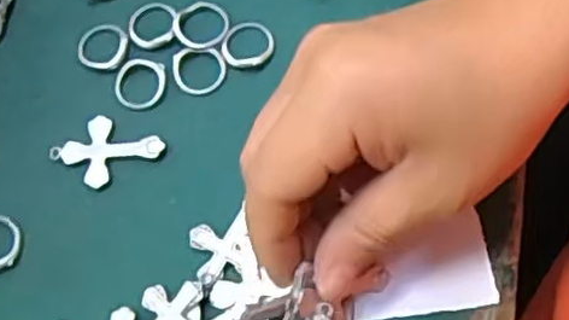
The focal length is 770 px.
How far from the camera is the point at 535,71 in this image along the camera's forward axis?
8.73 inches

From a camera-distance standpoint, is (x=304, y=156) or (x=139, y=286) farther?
(x=139, y=286)

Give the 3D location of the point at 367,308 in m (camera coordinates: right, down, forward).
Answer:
(0.030, 0.053, 0.276)

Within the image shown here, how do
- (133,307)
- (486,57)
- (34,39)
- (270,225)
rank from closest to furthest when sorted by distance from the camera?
(486,57) < (270,225) < (133,307) < (34,39)

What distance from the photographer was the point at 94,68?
32.1cm

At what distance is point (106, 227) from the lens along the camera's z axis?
296 mm

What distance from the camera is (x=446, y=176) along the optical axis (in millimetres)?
227

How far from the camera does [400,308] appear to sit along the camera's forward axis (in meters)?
0.28

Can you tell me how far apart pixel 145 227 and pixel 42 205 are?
4.2 cm

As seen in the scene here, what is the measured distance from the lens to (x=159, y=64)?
318mm

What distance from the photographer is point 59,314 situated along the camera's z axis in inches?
11.24

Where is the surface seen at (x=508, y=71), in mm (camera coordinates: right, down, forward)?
(64, -25, 220)

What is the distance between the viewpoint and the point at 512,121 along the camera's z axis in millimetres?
224

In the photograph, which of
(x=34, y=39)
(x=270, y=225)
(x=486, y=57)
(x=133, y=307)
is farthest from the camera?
(x=34, y=39)

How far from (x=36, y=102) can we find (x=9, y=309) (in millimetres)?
83

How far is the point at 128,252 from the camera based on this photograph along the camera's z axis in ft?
0.96

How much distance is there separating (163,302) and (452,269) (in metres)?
0.10

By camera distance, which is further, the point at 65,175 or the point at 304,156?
the point at 65,175

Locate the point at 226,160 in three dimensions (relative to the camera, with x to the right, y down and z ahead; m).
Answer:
(-0.022, 0.000, 0.300)

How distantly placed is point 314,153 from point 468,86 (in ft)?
0.16

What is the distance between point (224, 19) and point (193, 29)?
0.01 metres

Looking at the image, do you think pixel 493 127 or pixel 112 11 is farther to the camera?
pixel 112 11

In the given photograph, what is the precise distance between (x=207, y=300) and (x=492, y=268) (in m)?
0.10
